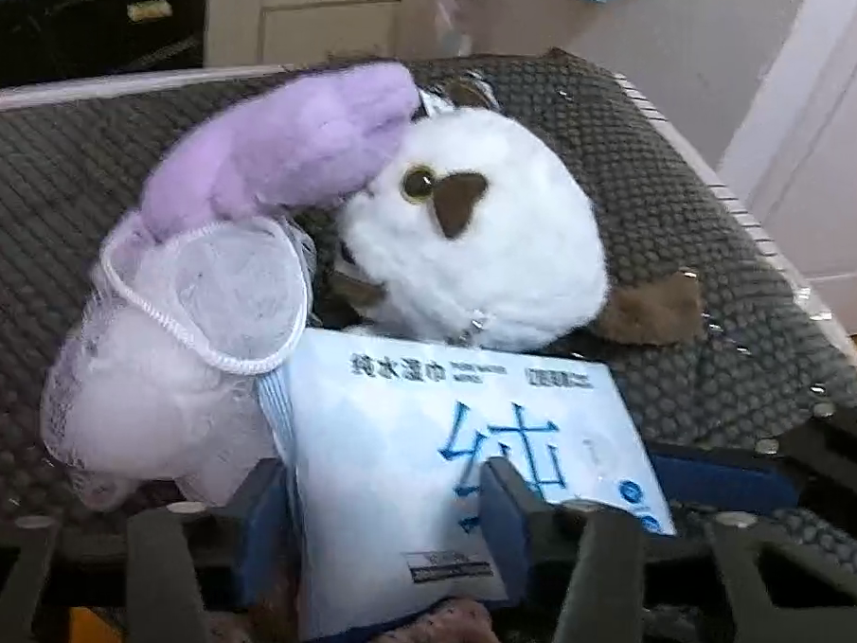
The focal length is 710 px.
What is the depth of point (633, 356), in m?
0.247
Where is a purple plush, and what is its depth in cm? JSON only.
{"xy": [313, 140], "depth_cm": 18.1}
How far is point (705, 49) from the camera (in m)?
0.694
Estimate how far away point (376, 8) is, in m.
1.129
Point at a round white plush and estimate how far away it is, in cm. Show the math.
Location: (524, 277)
Endpoints: (345, 267), (590, 204)
Size in pixels = √((590 − 345)² + (267 − 204)²) = 253 px
Real size ≈ 7.8 cm
Depth = focal length × real size / size in pixels = 710 × 7.8 / 253 = 21.9 cm
